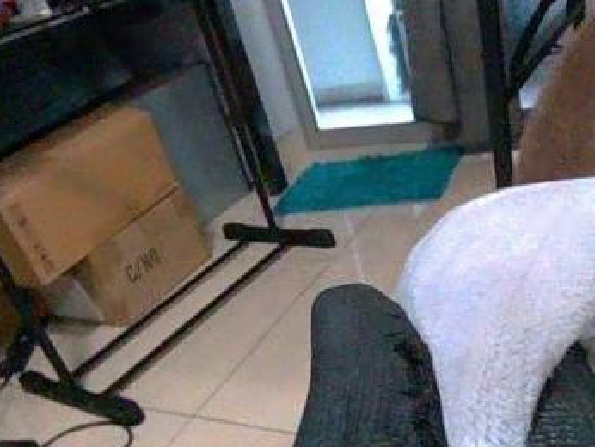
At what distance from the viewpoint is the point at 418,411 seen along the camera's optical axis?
0.062 metres

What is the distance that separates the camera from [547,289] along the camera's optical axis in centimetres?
6.6

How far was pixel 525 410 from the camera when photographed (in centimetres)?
6.0

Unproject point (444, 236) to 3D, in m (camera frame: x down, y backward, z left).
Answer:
(0.002, -0.083, -0.018)

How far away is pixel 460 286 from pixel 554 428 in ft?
0.061

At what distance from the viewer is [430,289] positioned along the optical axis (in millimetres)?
76

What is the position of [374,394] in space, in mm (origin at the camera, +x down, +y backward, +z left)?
(16, -64, -7)

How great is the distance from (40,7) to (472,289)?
5.381 ft

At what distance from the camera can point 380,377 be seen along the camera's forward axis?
0.215 ft

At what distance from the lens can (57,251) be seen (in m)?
1.469

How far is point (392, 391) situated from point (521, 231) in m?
0.024

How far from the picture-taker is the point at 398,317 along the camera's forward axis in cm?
7.5

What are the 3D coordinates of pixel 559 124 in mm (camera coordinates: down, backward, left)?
(-64, -435, -169)

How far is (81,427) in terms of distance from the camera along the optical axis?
4.365ft

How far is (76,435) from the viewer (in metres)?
1.315
